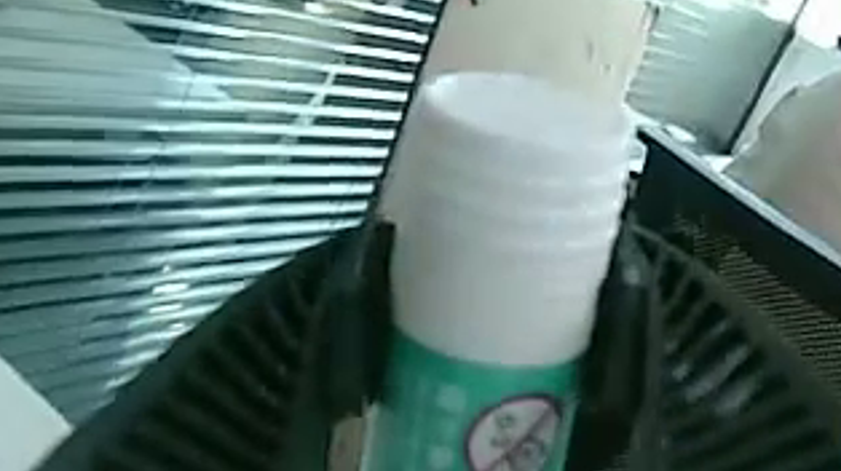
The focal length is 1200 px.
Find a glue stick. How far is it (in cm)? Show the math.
Location: (504, 210)
Edges: (383, 385), (572, 410)
Size in the image = √((572 - 383)² + (410 - 385)²) = 191 px
Real size ≈ 2.0 cm
Distance = focal length × real size / size in the image = 1200 × 2.0 / 191 = 12.6 cm
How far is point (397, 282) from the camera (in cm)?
12.5
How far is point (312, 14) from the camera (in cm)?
97.2
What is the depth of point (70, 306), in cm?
88.3
